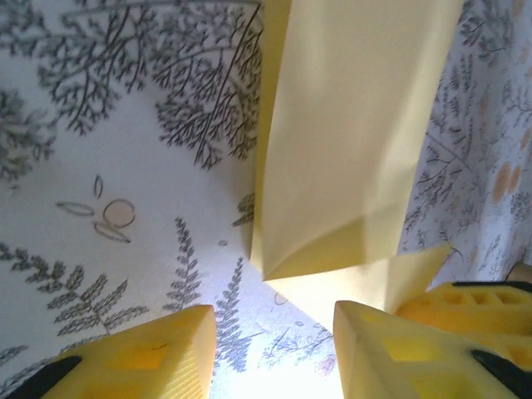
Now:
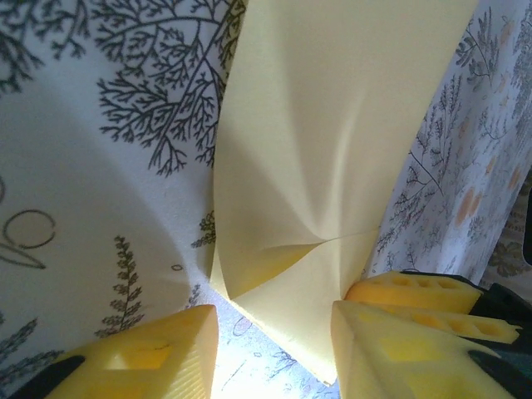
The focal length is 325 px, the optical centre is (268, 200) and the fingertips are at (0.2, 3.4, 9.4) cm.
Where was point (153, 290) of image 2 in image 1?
[206, 261]
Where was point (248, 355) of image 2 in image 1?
[291, 323]
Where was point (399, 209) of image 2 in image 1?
[423, 187]
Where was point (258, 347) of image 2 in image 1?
[299, 317]
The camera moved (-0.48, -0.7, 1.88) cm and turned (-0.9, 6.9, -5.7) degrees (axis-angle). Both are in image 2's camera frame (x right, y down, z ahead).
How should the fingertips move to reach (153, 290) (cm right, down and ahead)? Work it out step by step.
Match in image 1: (206, 261)
Lens distortion: small
Corrected for the turn = (206, 261) rotated by (0.9, -6.9, 5.7) degrees = (159, 249)
Parallax in y = 249 − 290 = -41 px
Pixels from centre = 249 − 200 = 49 px
Depth = (focal length × move down − pixels from centre × move ahead) ÷ parallax = (325 × (-0.7) − 49 × 1.88) ÷ (-41) = (-227.5 − 92.12) ÷ (-41) = -319.62 ÷ (-41) = 7.8 cm
Right of the camera = (x − centre x) × depth ÷ focal length = (153 − 268) × 7.8 ÷ 325 = -2.8 cm
Down from the camera = (y − centre y) × depth ÷ focal length = (290 − 200) × 7.8 ÷ 325 = 2.2 cm
From the fingertips = (right, down, depth) − fingertips = (-2.8, 2.2, 7.8) − (0.2, 3.4, 9.4) = (-3.0, -1.2, -1.6) cm
Would the fingertips close on that exact spot? no
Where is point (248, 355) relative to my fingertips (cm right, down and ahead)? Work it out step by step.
Match in image 1: (291, 323)
Lens distortion: small
Corrected for the turn = (291, 323) rotated by (0.9, -6.9, 5.7) degrees = (240, 317)
Parallax in y = 317 − 355 = -38 px
Pixels from centre = 317 − 200 = 117 px
Depth = (focal length × move down − pixels from centre × move ahead) ÷ parallax = (325 × (-0.7) − 117 × 1.88) ÷ (-38) = (-227.5 − 219.96) ÷ (-38) = -447.46 ÷ (-38) = 11.8 cm
Right of the camera = (x − centre x) × depth ÷ focal length = (248 − 268) × 11.8 ÷ 325 = -0.7 cm
Down from the camera = (y − centre y) × depth ÷ focal length = (355 − 200) × 11.8 ÷ 325 = 5.6 cm
From the fingertips = (right, down, depth) − fingertips = (-0.7, 5.6, 11.8) − (0.2, 3.4, 9.4) = (-0.9, 2.2, 2.4) cm
Would the fingertips close on that exact spot? no
